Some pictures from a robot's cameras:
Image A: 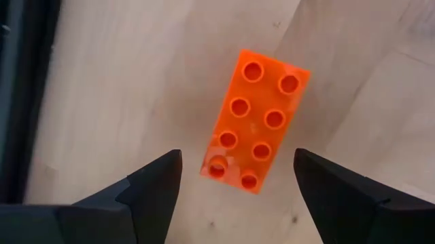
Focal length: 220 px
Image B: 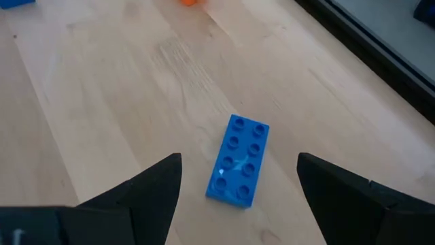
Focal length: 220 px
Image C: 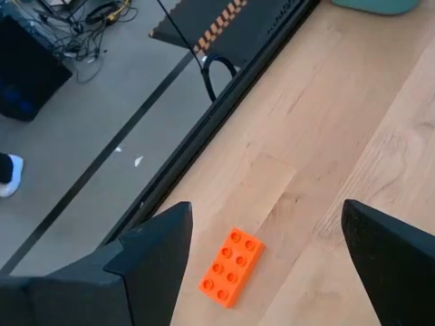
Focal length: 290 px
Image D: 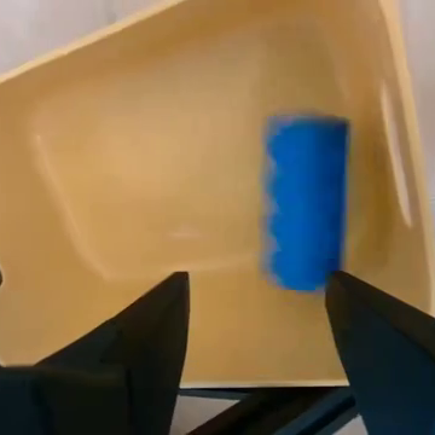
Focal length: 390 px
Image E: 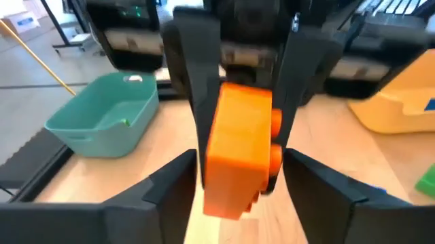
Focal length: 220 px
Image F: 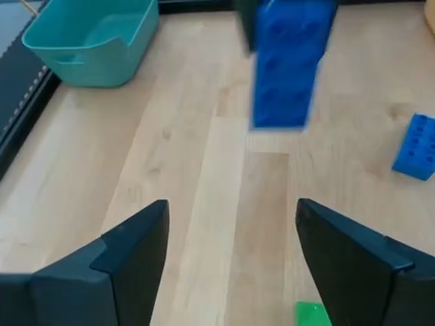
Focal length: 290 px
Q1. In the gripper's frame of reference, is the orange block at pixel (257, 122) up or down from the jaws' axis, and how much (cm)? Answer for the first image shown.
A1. up 2.4

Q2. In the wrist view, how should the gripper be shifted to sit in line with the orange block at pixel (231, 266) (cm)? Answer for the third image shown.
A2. left 1.9, then down 11.8

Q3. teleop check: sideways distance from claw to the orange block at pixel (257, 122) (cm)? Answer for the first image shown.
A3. right 0.6

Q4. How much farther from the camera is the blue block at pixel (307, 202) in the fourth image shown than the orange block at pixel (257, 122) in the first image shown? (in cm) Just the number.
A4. 5.8

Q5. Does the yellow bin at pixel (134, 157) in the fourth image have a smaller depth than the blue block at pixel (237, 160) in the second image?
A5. No.

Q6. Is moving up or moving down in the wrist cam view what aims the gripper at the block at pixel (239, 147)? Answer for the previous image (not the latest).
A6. up

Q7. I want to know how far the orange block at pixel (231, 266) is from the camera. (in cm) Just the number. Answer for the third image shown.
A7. 26.1

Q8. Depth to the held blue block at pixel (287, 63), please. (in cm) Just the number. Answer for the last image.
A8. 14.1

